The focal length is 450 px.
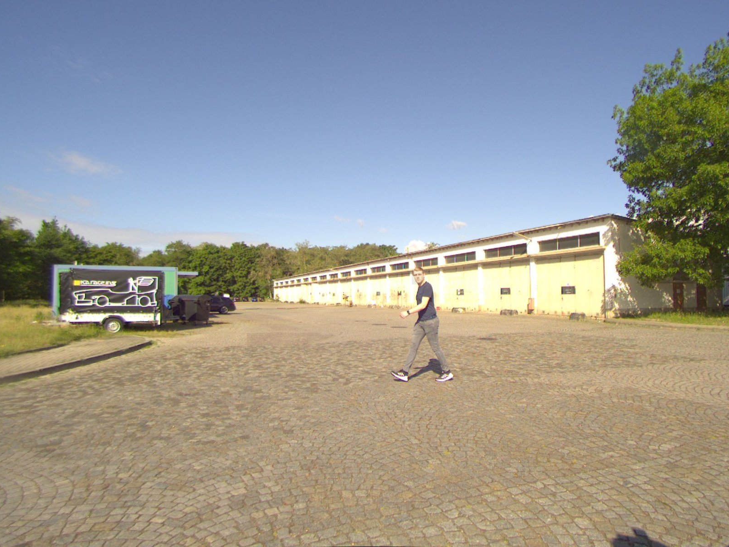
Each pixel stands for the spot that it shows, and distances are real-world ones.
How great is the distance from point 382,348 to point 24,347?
344 inches

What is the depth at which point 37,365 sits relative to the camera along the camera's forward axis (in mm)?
9328

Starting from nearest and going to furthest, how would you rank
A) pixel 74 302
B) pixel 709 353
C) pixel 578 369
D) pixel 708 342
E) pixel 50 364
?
1. pixel 578 369
2. pixel 50 364
3. pixel 709 353
4. pixel 708 342
5. pixel 74 302

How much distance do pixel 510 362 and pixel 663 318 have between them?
16.9 meters

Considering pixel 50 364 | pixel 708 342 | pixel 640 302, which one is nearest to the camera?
pixel 50 364

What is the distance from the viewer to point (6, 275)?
2245 inches

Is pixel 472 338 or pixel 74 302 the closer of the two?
pixel 472 338

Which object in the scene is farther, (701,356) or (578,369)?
(701,356)

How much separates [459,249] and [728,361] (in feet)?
98.6

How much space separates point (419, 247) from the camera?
4467cm

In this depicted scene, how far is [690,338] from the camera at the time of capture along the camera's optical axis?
13.7 meters

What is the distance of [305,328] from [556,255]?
18460 millimetres

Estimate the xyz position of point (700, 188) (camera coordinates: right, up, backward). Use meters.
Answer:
(14.87, 3.59, -19.54)

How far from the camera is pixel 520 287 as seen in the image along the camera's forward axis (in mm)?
31838

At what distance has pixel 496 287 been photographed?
34318 mm

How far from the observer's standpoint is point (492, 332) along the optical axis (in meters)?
16.3

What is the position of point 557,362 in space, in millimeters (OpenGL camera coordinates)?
(3992, -1762, -9159)

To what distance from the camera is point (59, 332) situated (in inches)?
521

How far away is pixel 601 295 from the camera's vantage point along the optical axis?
25.6m

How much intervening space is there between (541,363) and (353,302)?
48348 mm

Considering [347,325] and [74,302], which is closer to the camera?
[74,302]

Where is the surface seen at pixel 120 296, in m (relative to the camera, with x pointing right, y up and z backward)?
(-9.24, -0.82, -17.24)

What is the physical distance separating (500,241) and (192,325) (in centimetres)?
2297
